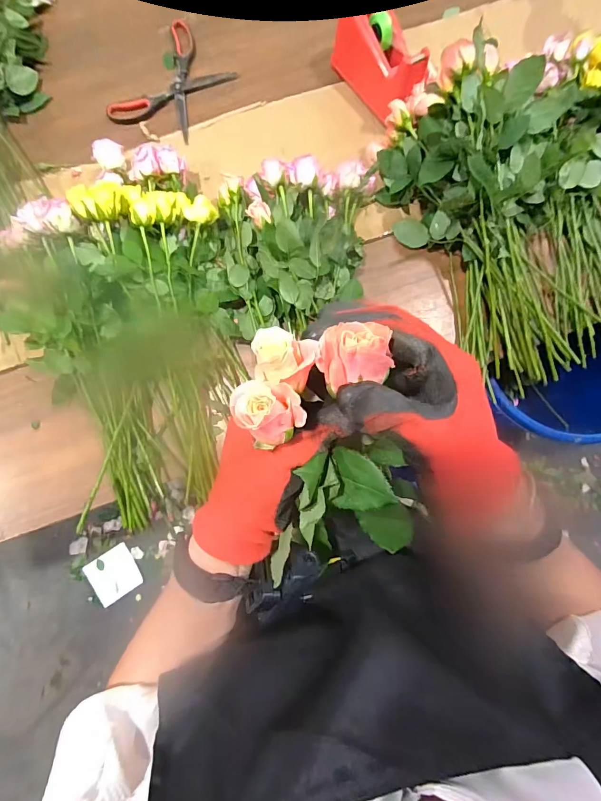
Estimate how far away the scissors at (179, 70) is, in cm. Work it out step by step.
Opposite edges: (186, 21), (110, 121)
Physical size across the view ≈ 22.9 cm
Apparent size = √((186 - 110)² + (121 - 21)²) = 126 px
Focal length ≈ 370 px
Distance from the camera = focal length · physical size / apparent size = 370 · 22.9 / 126 = 67.2 cm
